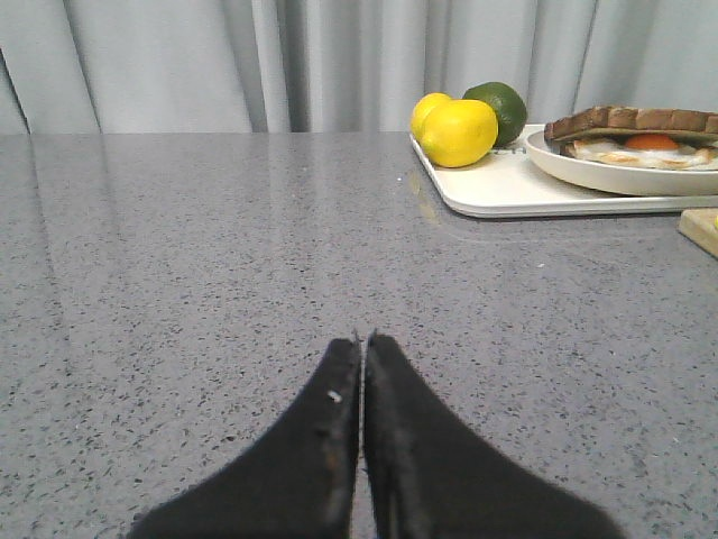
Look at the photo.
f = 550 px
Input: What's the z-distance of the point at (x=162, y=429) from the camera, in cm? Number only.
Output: 22.0
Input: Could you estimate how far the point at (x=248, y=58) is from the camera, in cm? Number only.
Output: 67.8
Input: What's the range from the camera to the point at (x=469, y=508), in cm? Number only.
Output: 6.1
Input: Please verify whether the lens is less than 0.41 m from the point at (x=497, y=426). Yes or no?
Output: Yes
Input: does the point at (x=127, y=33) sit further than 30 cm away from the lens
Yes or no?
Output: Yes
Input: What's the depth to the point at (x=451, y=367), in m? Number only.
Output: 0.251
